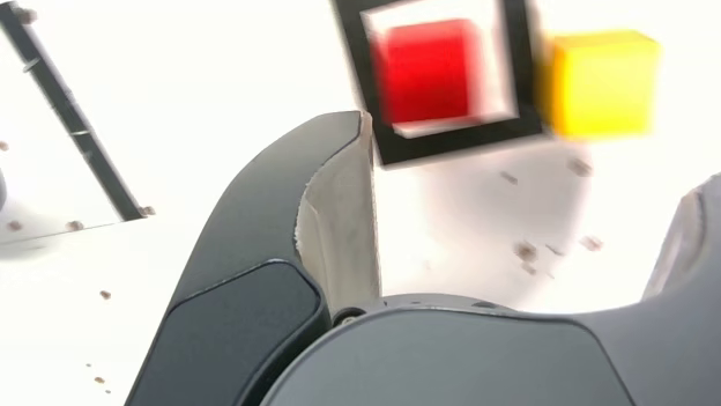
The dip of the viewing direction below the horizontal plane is 55 deg.
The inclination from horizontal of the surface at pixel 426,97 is 1 deg.
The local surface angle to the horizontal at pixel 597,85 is 2 deg.
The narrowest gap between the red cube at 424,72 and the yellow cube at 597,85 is 3.6 centimetres.
